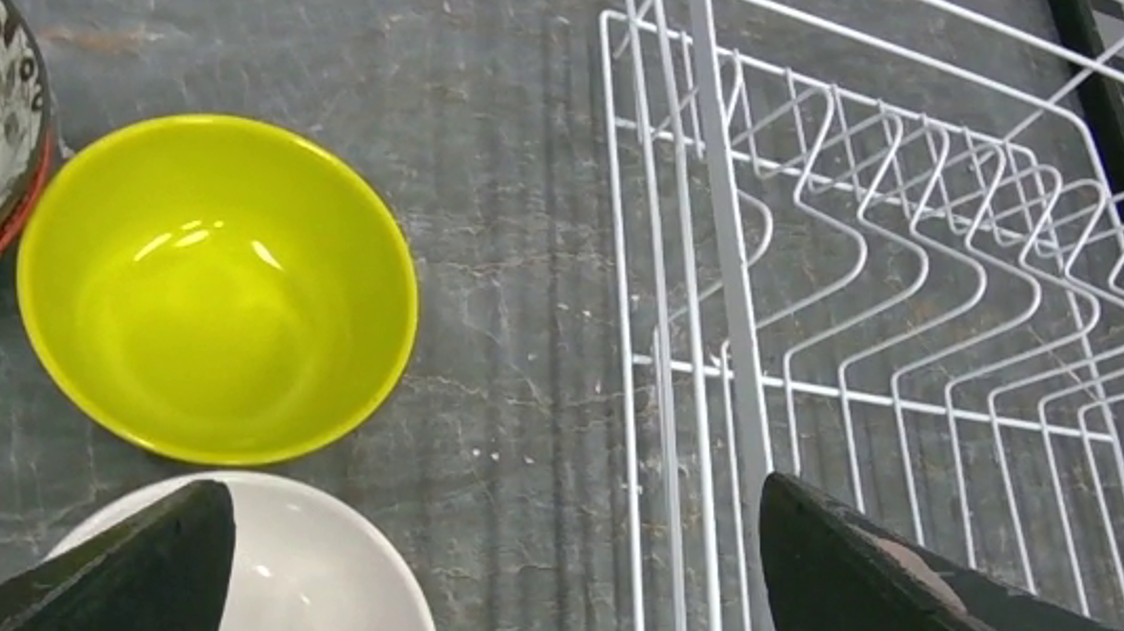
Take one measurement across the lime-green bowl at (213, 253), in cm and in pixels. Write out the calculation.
Real span ≈ 11.2 cm
Opposite edges: (19, 290), (415, 290)
Span in the image = 415 − 19 = 396 px
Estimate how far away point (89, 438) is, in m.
0.284
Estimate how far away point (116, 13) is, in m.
0.340
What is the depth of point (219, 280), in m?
0.306
